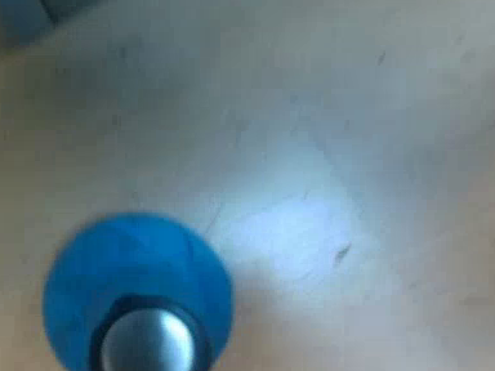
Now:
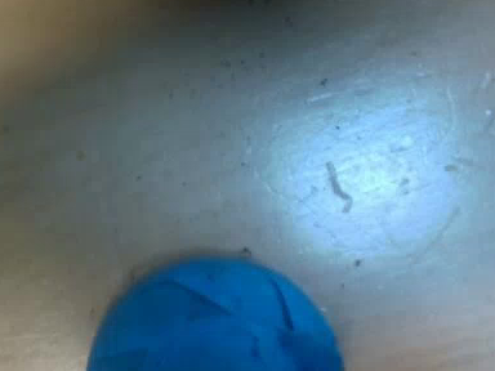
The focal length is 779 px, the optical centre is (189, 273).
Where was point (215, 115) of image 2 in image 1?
[48, 185]
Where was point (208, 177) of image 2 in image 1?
[47, 226]
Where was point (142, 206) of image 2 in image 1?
[4, 250]
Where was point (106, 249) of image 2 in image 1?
out of view
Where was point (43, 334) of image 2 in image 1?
out of view
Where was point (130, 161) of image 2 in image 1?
out of view
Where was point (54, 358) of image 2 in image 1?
out of view
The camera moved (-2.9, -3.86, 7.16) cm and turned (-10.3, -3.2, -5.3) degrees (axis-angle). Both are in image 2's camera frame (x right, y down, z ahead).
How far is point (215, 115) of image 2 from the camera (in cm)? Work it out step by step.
Same point in image 1: (48, 185)
Lens distortion: small
With the camera's turn undone = (48, 185) rotated by (10.3, 3.2, 5.3) degrees = (104, 29)
Disparity in x = 104 - 215 = -111 px
Pixels from centre = 104 - 189 = -85 px
Depth = (focal length · move right - pixels from centre · move ahead) / disparity = (779 · (-2.9) - (-85) · 7.16) / (-111) = (-2259.1 - (-608.6)) / (-111) = -1650.5 / (-111) = 14.9 cm
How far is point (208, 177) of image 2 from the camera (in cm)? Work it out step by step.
Same point in image 1: (47, 226)
Lens distortion: small
With the camera's turn undone = (47, 226) rotated by (10.3, 3.2, 5.3) degrees = (100, 72)
Disparity in x = 100 - 208 = -108 px
Pixels from centre = 100 - 189 = -89 px
Depth = (focal length · move right - pixels from centre · move ahead) / disparity = (779 · (-2.9) - (-89) · 7.16) / (-108) = (-2259.1 - (-637.24)) / (-108) = -1621.86 / (-108) = 15.0 cm
